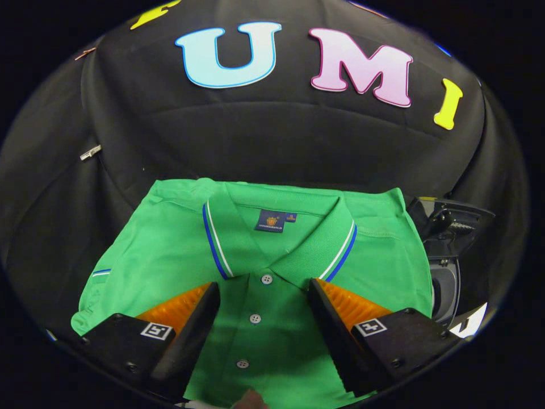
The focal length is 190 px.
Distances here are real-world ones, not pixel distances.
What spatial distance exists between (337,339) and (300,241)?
12.3cm

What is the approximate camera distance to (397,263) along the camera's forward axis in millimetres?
158

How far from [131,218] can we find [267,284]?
0.203m

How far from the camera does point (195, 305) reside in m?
0.097

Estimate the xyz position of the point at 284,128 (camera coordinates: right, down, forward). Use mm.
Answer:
(44, -302, 593)

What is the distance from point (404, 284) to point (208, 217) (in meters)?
0.233

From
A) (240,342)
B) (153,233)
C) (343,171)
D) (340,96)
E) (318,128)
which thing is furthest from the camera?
(343,171)

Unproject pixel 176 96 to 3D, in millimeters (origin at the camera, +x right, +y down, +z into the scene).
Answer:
(-311, -420, 461)

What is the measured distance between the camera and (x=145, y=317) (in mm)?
70

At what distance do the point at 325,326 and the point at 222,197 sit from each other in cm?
19.3

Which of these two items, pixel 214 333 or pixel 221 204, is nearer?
pixel 214 333

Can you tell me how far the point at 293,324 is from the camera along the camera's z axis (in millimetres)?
119

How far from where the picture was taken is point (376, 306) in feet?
0.285

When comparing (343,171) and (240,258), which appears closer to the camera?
(240,258)

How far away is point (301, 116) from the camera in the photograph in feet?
1.813

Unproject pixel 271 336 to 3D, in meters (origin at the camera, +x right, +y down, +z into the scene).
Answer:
(0.001, 0.117, 0.111)

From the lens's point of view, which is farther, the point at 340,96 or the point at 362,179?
the point at 362,179

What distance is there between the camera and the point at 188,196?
24.0cm

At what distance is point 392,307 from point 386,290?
0.022m

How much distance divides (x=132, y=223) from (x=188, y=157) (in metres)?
0.579

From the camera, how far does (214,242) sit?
0.179 m

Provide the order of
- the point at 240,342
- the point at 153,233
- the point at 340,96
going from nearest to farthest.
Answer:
the point at 240,342, the point at 153,233, the point at 340,96

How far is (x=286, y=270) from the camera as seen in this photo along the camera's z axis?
0.156 metres
